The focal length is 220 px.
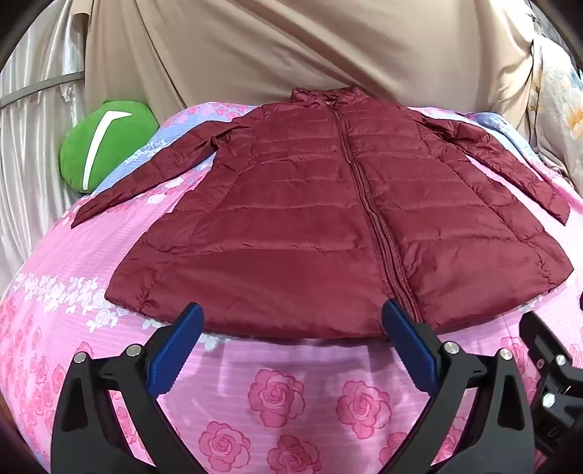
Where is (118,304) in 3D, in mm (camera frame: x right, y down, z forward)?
(-167, 63, 166)

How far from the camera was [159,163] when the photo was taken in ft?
1.427

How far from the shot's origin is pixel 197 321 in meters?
0.100

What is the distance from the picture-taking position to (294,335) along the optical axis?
0.428 feet

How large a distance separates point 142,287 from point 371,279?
193 millimetres

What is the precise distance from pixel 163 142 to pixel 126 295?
0.522 m

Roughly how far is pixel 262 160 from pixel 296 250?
0.758 ft

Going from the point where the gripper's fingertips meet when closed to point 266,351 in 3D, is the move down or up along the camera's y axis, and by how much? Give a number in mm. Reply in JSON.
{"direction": "down", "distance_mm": 44}

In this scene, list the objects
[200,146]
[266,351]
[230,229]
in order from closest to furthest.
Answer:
1. [266,351]
2. [230,229]
3. [200,146]

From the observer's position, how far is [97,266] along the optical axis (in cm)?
22.5

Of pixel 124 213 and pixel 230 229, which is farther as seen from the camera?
pixel 124 213

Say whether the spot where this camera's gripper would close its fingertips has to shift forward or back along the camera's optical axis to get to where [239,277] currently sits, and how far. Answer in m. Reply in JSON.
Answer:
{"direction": "forward", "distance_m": 0.028}

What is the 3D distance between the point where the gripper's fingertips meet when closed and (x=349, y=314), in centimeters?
3.9

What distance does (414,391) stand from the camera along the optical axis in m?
0.105

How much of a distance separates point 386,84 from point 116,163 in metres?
0.816

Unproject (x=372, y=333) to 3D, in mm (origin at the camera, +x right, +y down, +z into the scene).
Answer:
(51, 59, 124)

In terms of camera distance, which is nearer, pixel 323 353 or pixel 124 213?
pixel 323 353

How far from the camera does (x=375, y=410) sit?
0.333ft

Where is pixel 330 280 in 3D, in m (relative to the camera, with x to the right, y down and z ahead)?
(0.028, 0.028, 0.149)

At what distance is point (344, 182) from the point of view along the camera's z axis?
27.7cm

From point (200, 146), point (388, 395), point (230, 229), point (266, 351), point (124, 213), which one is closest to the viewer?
point (388, 395)

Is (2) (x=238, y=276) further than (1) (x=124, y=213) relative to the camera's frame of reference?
No

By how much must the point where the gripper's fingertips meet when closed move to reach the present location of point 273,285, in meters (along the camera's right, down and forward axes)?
(-0.011, -0.004, 0.019)

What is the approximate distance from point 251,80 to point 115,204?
18.97 inches

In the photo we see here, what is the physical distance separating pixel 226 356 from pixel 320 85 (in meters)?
0.660

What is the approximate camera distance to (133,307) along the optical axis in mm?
159

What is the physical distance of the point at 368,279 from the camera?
0.494ft
